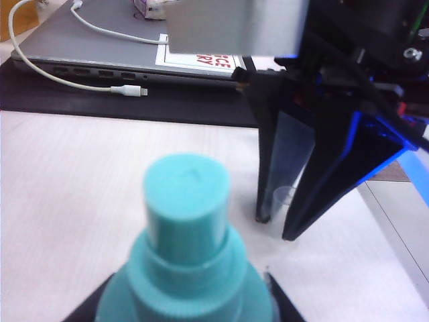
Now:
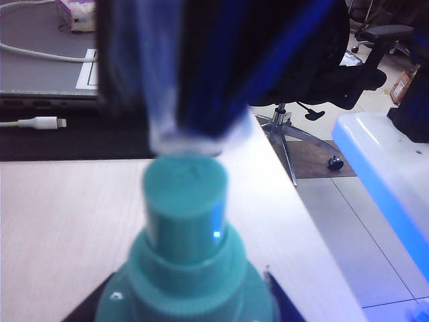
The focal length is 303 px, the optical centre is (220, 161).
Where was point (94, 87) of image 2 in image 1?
[169, 64]
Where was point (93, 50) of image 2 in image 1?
[165, 35]
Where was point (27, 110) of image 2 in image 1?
[116, 79]
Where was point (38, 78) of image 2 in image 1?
[124, 55]
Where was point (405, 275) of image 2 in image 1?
out of view
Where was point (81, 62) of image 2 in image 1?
[156, 44]
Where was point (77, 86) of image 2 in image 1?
[156, 63]
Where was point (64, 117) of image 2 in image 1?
[146, 87]
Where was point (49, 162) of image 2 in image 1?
[136, 121]
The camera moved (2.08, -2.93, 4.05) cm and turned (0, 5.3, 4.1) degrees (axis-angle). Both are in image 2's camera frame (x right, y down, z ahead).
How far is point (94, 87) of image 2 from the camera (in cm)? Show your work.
Match in image 1: (169, 64)
Lens distortion: small
With the camera's turn undone = (169, 64) rotated by (0, -5.3, -4.1) degrees = (133, 67)
Parallax in x = 133 - 94 = 39 px
Pixels from centre = 133 - 220 = -87 px
Depth = (focal length · move right - pixels from centre · move ahead) / parallax = (303 · 2.08 - (-87) · 4.05) / 39 = (630.24 - (-352.35)) / 39 = 982.59 / 39 = 25.2 cm
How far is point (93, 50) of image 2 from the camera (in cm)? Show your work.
Match in image 1: (165, 35)
Lens distortion: small
With the camera's turn undone = (165, 35) rotated by (0, -5.3, -4.1) degrees = (126, 37)
Parallax in x = 126 - 93 = 33 px
Pixels from centre = 126 - 220 = -94 px
Depth = (focal length · move right - pixels from centre · move ahead) / parallax = (303 · 2.08 - (-94) · 4.05) / 33 = (630.24 - (-380.7)) / 33 = 1010.94 / 33 = 30.6 cm
